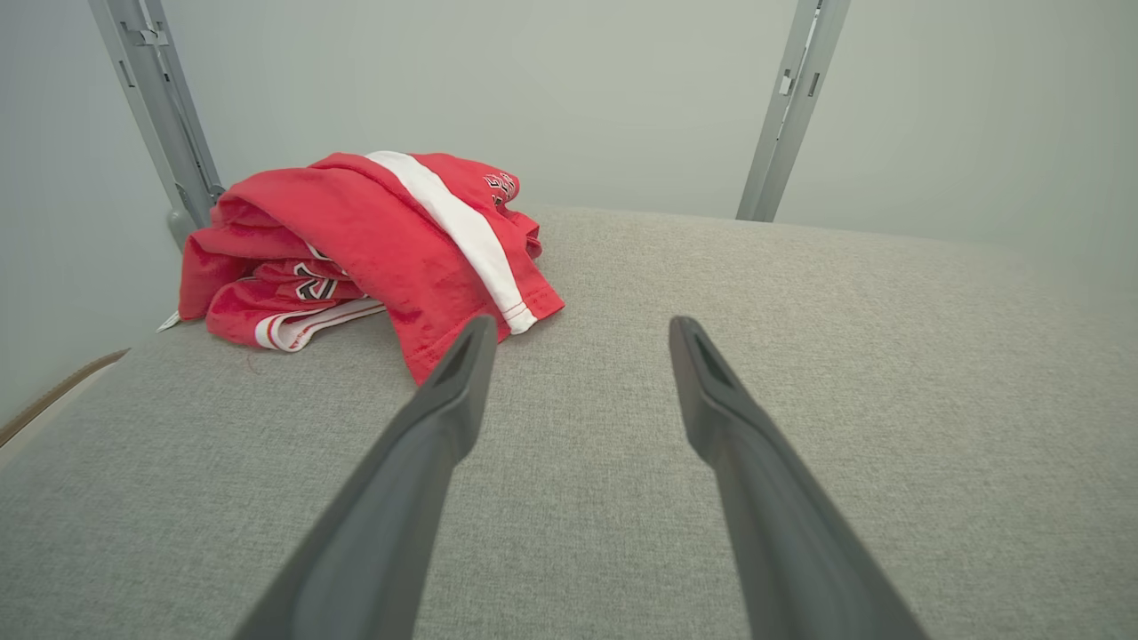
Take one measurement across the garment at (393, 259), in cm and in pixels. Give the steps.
Actual size ≈ 23.1 cm
Endpoints: (212, 220), (557, 295)
Size in the image = √((557 - 212)² + (295 - 220)²) = 353 px
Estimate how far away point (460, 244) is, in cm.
26.6
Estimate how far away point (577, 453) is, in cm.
22.5
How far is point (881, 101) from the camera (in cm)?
69.2
